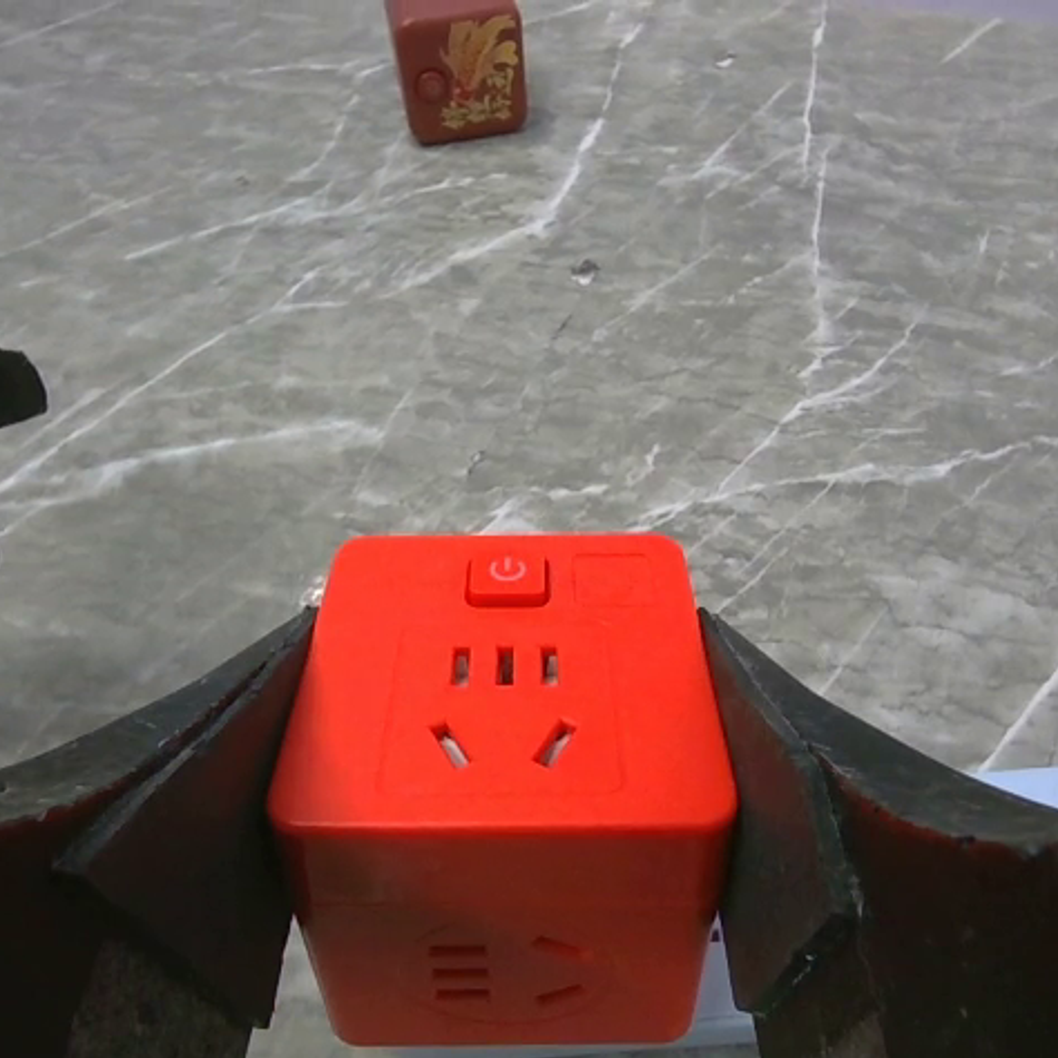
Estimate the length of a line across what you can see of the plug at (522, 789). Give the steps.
True size ≈ 5.7 cm
Endpoints: (270, 792), (733, 788)
Apparent size = √((733 - 270)² + (792 - 788)²) = 463 px
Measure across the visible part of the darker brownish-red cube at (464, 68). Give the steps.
True size ≈ 5.6 cm
Endpoints: (398, 73), (523, 64)
Apparent size = √((523 - 398)² + (73 - 64)²) = 125 px
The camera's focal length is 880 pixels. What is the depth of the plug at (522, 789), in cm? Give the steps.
Distance from the camera = focal length × true size / apparent size = 880 × 5.7 / 463 = 10.8 cm
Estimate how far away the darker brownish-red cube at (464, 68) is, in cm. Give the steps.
Distance from the camera = focal length × true size / apparent size = 880 × 5.6 / 125 = 39.4 cm
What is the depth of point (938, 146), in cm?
38.9
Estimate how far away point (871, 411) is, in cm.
28.9
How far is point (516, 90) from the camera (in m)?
0.401
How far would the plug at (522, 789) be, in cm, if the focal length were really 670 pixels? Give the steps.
Distance from the camera = focal length × true size / apparent size = 670 × 5.7 / 463 = 8.2 cm
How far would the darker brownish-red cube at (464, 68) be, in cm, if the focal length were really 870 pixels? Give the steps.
Distance from the camera = focal length × true size / apparent size = 870 × 5.6 / 125 = 39.0 cm
